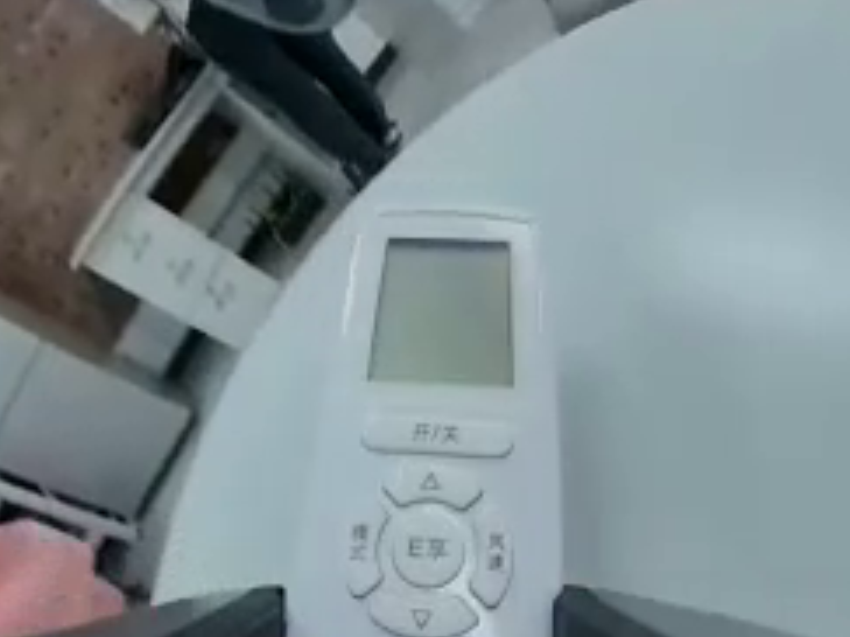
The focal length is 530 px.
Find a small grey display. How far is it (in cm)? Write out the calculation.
Pixel: (442, 306)
Opposite edges: (378, 310), (511, 315)
Size in pixels = sqrt((511 - 378)^2 + (315 - 310)^2) = 133 px
True size ≈ 2.8 cm
Depth = focal length * true size / size in pixels = 530 * 2.8 / 133 = 11.2 cm
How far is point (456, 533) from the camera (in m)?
0.09
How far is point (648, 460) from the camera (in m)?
0.13
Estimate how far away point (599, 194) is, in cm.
18.9
